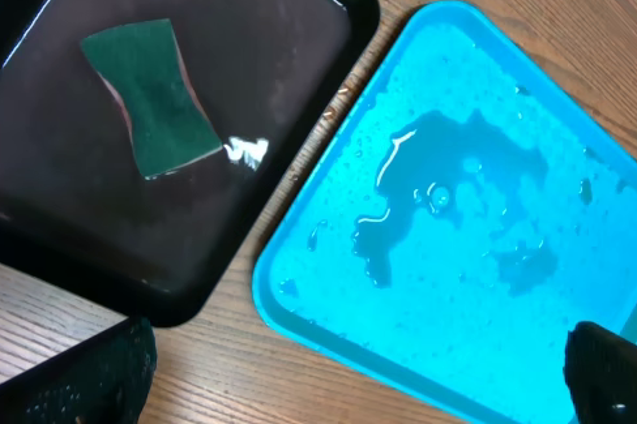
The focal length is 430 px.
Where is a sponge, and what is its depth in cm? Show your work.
Location: (131, 52)
Opposite edges: (122, 26), (181, 165)
Span in the image = sqrt((181 - 122)^2 + (165 - 26)^2) = 151 px
True span ≈ 8.9 cm
Distance from the camera = focal length * true span / span in the image = 430 * 8.9 / 151 = 25.3 cm
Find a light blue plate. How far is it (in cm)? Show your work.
Location: (482, 230)
Opposite edges: (393, 385), (573, 103)
Span in the image = sqrt((573 - 393)^2 + (385 - 103)^2) = 335 px
True span ≈ 30.4 cm
Distance from the camera = focal length * true span / span in the image = 430 * 30.4 / 335 = 39.0 cm
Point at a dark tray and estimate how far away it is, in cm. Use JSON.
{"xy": [52, 208], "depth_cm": 27.6}
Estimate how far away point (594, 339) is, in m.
0.085
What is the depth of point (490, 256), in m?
0.395
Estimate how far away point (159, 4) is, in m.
0.281
